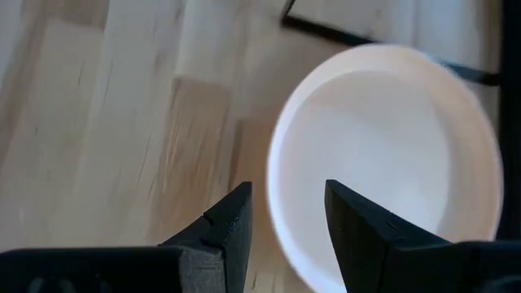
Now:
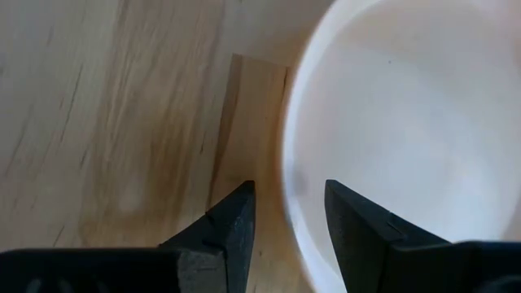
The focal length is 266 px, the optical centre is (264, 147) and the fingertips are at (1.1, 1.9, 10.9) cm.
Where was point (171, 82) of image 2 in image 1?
[200, 140]
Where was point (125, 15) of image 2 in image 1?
[175, 98]
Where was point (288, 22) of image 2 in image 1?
[271, 97]
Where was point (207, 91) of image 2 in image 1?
[222, 145]
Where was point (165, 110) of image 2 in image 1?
[197, 157]
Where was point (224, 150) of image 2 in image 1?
[233, 181]
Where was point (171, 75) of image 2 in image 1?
[200, 135]
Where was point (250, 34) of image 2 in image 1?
[247, 107]
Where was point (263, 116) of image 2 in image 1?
[257, 158]
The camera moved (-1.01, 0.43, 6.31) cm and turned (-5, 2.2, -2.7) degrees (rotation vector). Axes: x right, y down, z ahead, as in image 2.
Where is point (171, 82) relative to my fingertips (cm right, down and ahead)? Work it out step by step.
In image 1: (200, 140)
Lens distortion: small
With the camera's turn undone = (200, 140) rotated by (5, -2.2, 2.7) degrees = (190, 113)
Parallax in y = 113 - 82 = 31 px
Pixels from centre = 113 - 147 = -34 px
Depth = (focal length * move down - pixels from centre * move ahead) / parallax = (266 * 0.43 - (-34) * 6.31) / 31 = (114.38 - (-214.54)) / 31 = 328.92 / 31 = 10.6 cm
Right of the camera = (x - centre x) * depth / focal length = (171 - 264) * 10.6 / 266 = -3.7 cm
Down from the camera = (y - centre y) * depth / focal length = (82 - 147) * 10.6 / 266 = -2.6 cm
From the fingertips = (right, down, depth) - fingertips = (-3.7, -2.6, 10.6) - (1.1, 1.9, 10.9) = (-4.8, -4.5, -0.3) cm
Would closing now pinch that exact spot? no
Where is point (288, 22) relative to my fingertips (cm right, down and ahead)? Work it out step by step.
In image 1: (271, 97)
Lens distortion: small
With the camera's turn undone = (271, 97) rotated by (5, -2.2, 2.7) degrees = (264, 73)
Parallax in y = 73 - 22 = 51 px
Pixels from centre = 73 - 147 = -74 px
Depth = (focal length * move down - pixels from centre * move ahead) / parallax = (266 * 0.43 - (-74) * 6.31) / 51 = (114.38 - (-466.94)) / 51 = 581.32 / 51 = 11.4 cm
Right of the camera = (x - centre x) * depth / focal length = (288 - 264) * 11.4 / 266 = 1.0 cm
Down from the camera = (y - centre y) * depth / focal length = (22 - 147) * 11.4 / 266 = -5.4 cm
From the fingertips = (right, down, depth) - fingertips = (1.0, -5.4, 11.4) - (1.1, 1.9, 10.9) = (-0.1, -7.3, 0.5) cm
Would closing now pinch that exact spot? no
